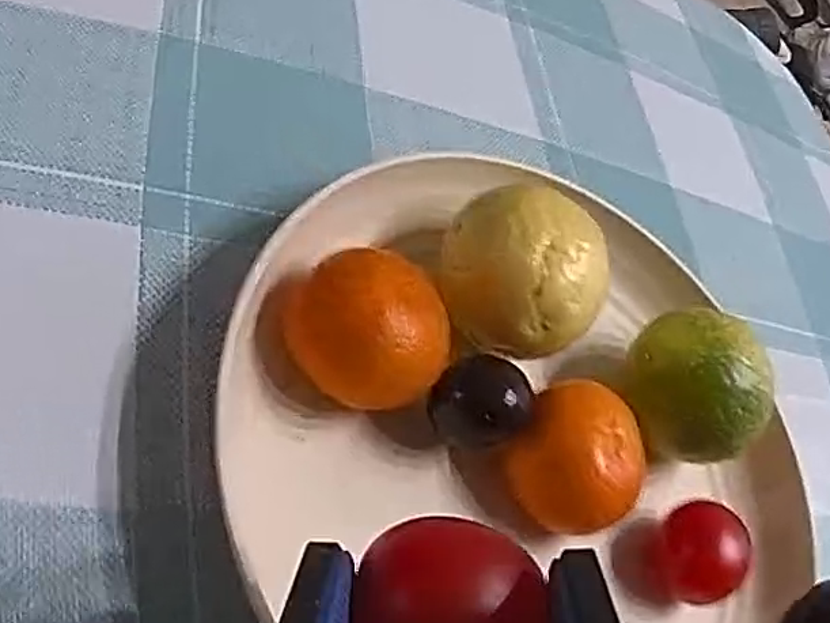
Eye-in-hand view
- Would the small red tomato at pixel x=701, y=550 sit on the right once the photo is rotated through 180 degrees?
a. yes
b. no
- b
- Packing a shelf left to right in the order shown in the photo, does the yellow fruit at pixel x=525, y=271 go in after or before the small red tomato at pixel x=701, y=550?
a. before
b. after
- a
